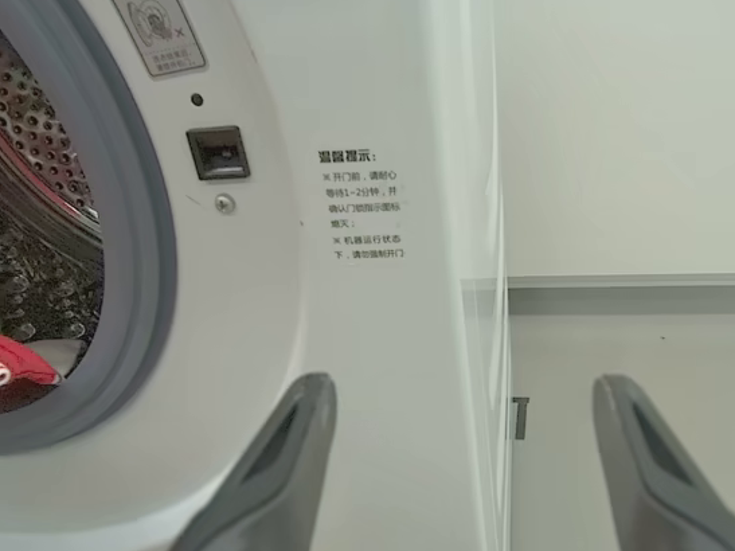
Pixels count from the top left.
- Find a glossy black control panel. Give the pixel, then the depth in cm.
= no glossy black control panel in this image
- Depth to point (440,414), please. In cm, please. Digits only.
= 30.2
- Tell me how far into the scene point (285,203) sits, measured from the camera. In cm, please. Digits only.
= 28.3
- Locate a notice and estimate the distance from the camera (cm).
= (366,206), 26.3 centimetres
